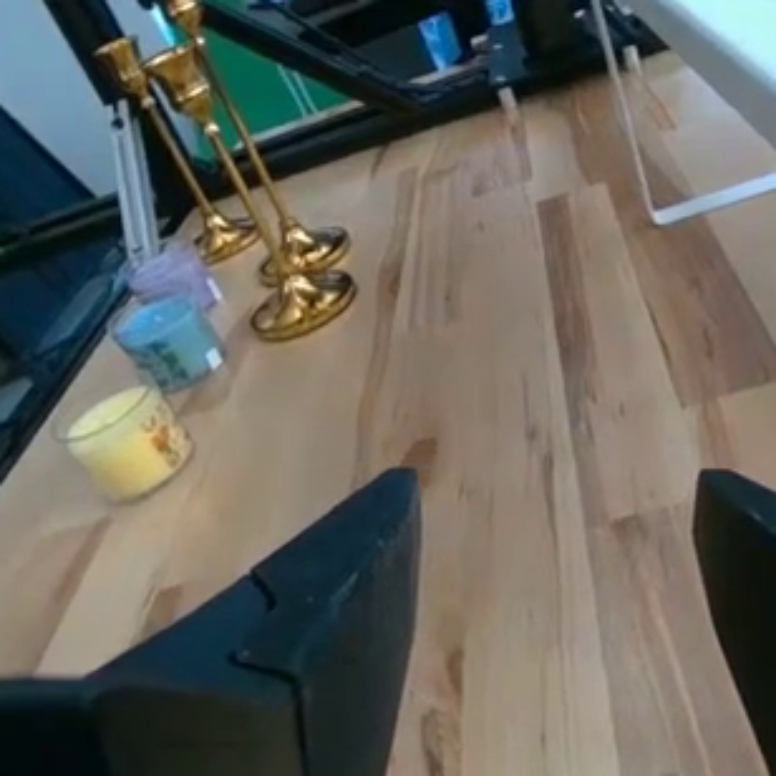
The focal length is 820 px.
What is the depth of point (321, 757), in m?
0.063
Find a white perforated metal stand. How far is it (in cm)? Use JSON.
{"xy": [721, 197], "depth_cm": 44.2}
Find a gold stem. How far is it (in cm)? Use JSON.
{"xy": [212, 132], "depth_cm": 43.3}
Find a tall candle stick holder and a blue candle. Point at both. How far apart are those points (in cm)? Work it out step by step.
Tall candle stick holder: at (313, 296), depth ~ 48.4 cm
Blue candle: at (167, 336), depth ~ 45.6 cm
Difference across the image ~ 8.0 cm
Depth difference = 48.4 - 45.6 = 2.8 cm
Straight-line distance = sqrt(difference across the image**2 + depth difference**2) = sqrt(8.0**2 + 2.8**2) = 8.5 cm
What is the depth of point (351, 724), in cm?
7.2
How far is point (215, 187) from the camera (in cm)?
75.0
